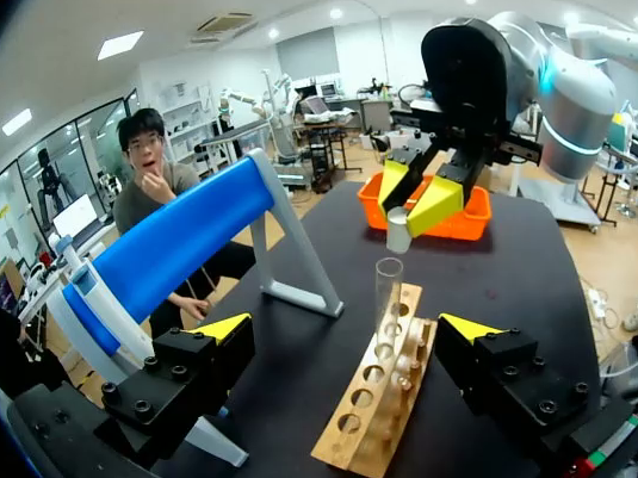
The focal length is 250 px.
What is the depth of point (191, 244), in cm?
21.4
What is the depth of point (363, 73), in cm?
474.5
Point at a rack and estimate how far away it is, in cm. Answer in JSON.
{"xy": [378, 393], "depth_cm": 20.4}
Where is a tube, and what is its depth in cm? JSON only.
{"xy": [389, 286], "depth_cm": 18.1}
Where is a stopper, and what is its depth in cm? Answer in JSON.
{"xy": [398, 231], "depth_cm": 17.4}
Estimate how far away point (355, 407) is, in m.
0.196
